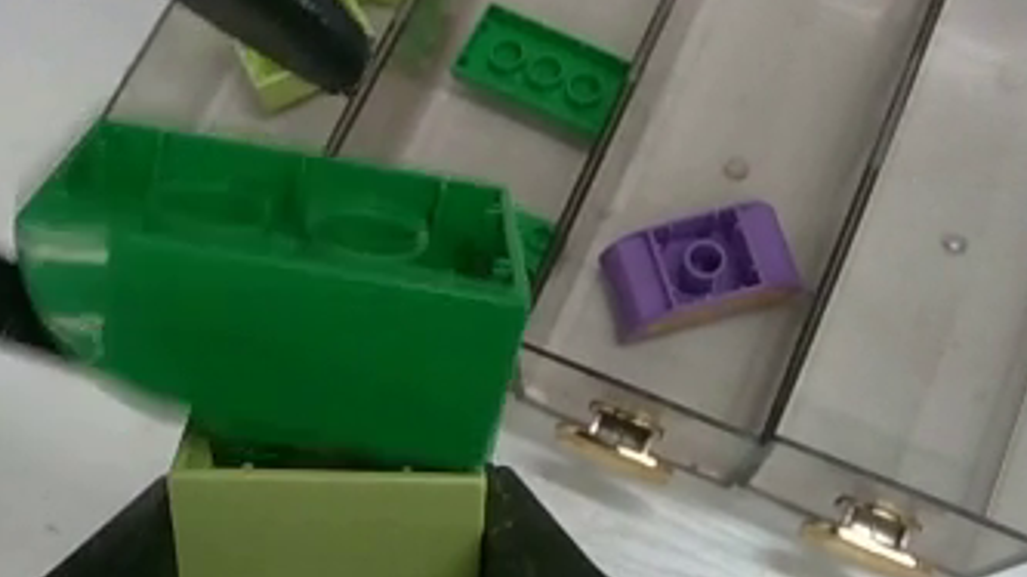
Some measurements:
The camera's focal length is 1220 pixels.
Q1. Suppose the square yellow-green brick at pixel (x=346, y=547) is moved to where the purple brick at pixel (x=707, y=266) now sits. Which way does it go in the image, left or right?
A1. right

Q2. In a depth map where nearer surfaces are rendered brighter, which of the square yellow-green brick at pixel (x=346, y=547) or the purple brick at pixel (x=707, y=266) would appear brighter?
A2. the square yellow-green brick

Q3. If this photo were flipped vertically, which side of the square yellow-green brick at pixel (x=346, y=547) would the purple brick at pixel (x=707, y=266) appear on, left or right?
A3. right

